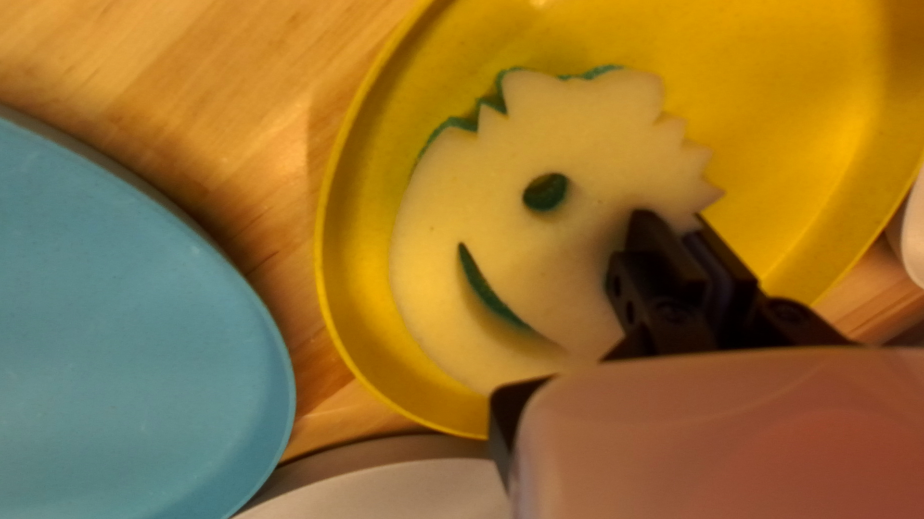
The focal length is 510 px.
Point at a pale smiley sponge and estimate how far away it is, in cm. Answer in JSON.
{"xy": [556, 125], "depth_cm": 13.8}
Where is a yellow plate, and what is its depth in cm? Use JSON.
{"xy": [790, 72], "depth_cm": 19.3}
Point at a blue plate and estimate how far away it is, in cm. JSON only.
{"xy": [149, 384], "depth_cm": 20.0}
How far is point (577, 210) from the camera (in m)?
0.149
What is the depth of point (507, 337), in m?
0.167
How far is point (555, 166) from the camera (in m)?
0.142
